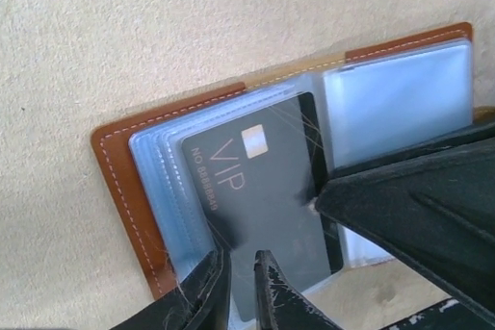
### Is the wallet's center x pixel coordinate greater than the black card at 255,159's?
yes

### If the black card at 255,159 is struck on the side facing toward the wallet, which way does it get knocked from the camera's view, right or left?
left

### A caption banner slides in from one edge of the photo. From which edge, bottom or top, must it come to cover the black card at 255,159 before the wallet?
bottom

